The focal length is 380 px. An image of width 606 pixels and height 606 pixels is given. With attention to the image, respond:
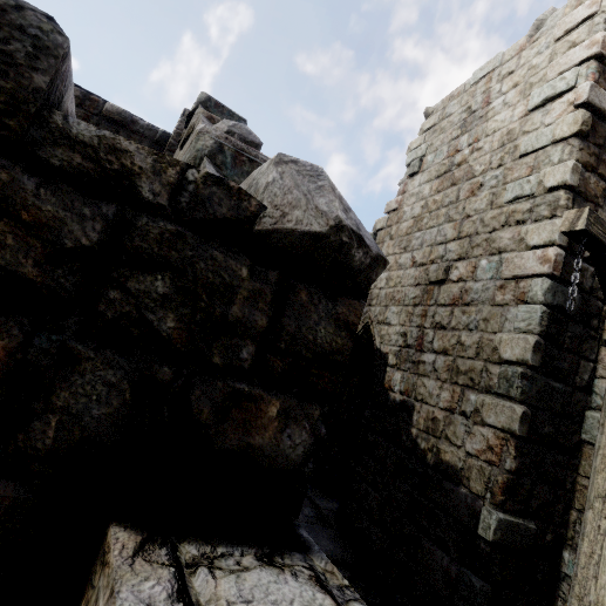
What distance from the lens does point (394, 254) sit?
341 inches

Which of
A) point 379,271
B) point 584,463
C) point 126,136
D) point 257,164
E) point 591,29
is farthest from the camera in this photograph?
point 126,136

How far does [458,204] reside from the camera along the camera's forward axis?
23.4ft

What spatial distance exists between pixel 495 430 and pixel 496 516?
944mm

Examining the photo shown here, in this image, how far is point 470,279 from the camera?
621 centimetres

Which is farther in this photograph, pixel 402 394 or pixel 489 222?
pixel 402 394

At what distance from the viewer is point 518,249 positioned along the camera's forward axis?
5.47 m

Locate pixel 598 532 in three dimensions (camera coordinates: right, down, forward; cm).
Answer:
(254, 197, 352)

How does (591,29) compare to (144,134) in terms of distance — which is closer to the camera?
(591,29)

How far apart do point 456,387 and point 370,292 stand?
3707mm

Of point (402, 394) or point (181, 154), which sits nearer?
point (181, 154)

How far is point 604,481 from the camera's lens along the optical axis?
11.8ft

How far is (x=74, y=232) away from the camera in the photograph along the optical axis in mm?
1177

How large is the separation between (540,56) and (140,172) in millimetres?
7905

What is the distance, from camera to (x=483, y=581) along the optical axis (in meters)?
4.54

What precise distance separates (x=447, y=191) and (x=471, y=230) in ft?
4.72

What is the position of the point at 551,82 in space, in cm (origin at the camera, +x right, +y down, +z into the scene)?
(388, -347, 592)

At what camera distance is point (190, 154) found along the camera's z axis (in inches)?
100

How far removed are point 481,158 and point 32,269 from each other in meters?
7.62

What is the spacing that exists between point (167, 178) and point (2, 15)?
622mm

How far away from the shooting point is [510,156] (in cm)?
631

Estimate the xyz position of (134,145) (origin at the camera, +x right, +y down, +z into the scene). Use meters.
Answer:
(-0.59, -0.55, 1.25)

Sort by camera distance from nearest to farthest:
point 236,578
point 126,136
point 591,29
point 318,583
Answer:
point 236,578 < point 318,583 < point 591,29 < point 126,136
